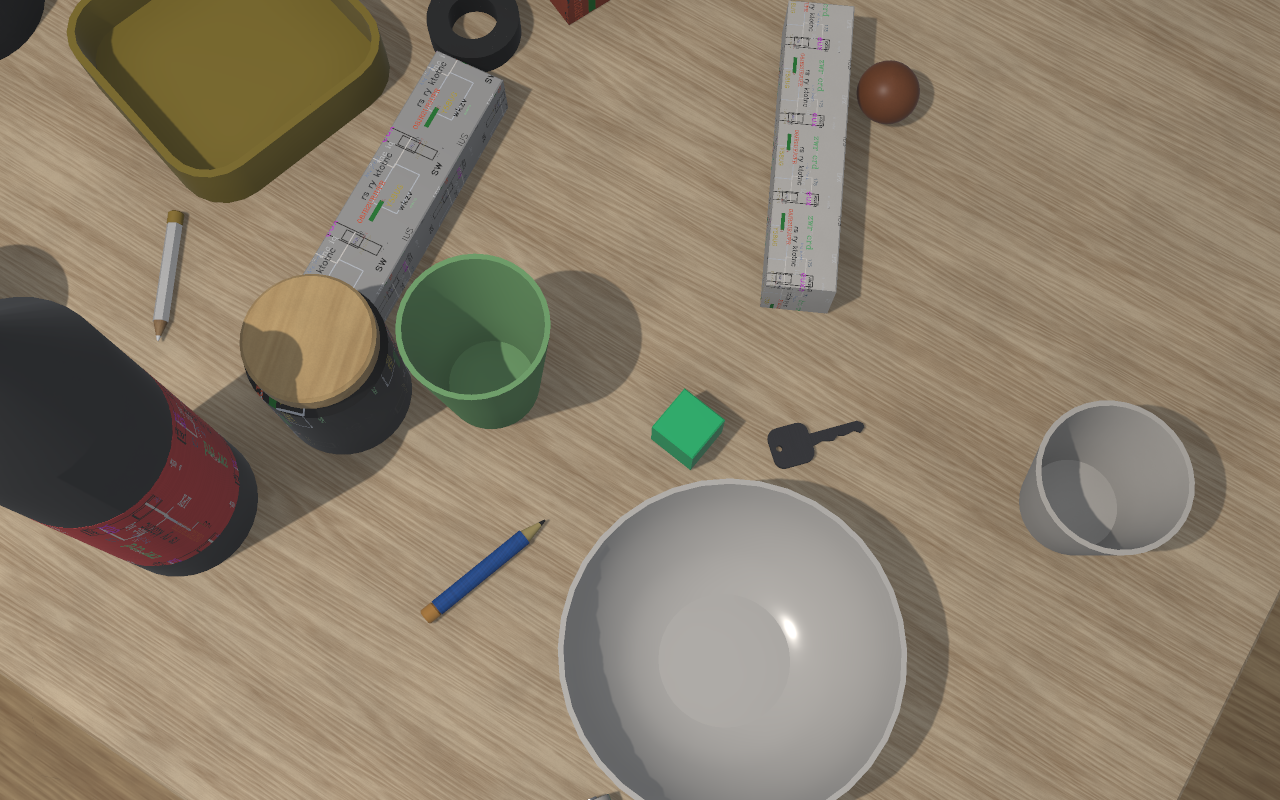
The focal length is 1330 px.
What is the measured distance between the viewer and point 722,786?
2.380ft

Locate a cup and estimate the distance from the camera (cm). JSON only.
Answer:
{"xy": [1107, 482], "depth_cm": 79.6}

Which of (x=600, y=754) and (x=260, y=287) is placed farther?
(x=260, y=287)

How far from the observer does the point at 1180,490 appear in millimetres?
728

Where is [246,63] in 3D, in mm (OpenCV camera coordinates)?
(-257, -220, 870)

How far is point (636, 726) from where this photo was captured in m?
0.741

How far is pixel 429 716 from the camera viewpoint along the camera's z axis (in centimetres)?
75.9

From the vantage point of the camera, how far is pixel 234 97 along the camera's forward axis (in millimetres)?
863

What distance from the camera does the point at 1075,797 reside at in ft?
2.461

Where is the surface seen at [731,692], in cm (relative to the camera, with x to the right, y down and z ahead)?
(5.2, 16.7, 76.0)

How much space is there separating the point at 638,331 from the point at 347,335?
194 millimetres

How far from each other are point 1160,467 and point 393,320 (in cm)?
46.0

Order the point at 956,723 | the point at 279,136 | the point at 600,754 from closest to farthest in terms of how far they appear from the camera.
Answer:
1. the point at 600,754
2. the point at 956,723
3. the point at 279,136

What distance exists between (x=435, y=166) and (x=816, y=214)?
0.768ft

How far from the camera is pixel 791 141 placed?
32.16 inches

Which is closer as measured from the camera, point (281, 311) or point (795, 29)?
point (281, 311)

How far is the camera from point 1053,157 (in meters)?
0.860

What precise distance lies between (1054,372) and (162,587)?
0.551 metres
